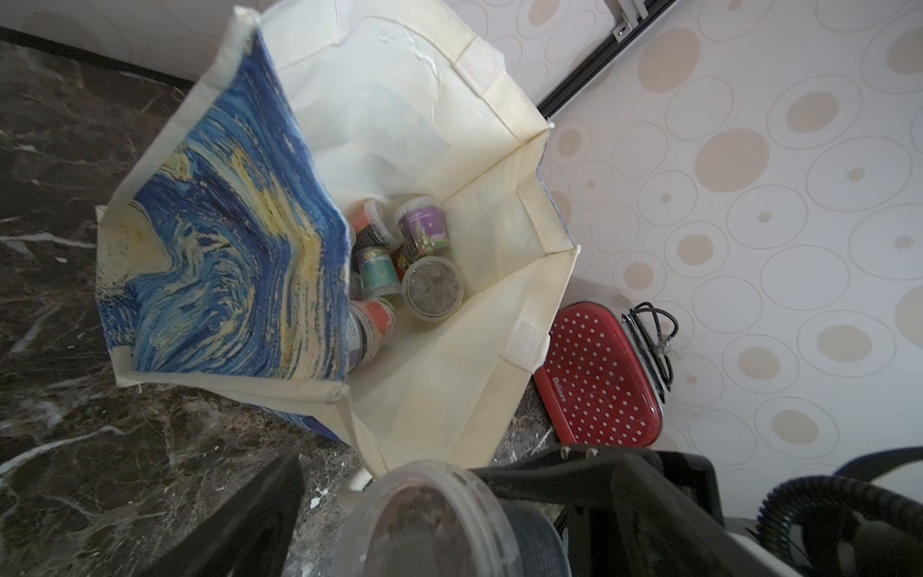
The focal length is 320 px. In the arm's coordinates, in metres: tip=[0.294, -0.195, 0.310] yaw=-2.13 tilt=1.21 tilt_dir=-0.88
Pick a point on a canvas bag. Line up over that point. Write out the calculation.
Canvas bag: at (411, 115)
Where the gripper would land: (425, 476)
Error right in the image ≈ 0.009 m (measured parallel to the ground, though from here the point appears left of the landing spot)
Error up in the image ≈ 0.325 m
Image right, in the arm's axes = (cos(yaw), sin(yaw)) = (cos(-2.13), sin(-2.13)) = (-0.531, -0.848)
Image up, in the arm's axes = (-sin(yaw), cos(yaw)) = (0.848, -0.531)
Move = error right × image right + error up × image up = 0.009 × (-0.531, -0.848) + 0.325 × (0.848, -0.531) = (0.271, -0.180) m
Target = tip + move = (0.294, -0.195) + (0.271, -0.180) = (0.565, -0.375) m
Distance to move = √(0.271² + (-0.180)²) = 0.325 m
Lined up before moving (within 0.02 m)? 0.325 ≥ 0.02, so no
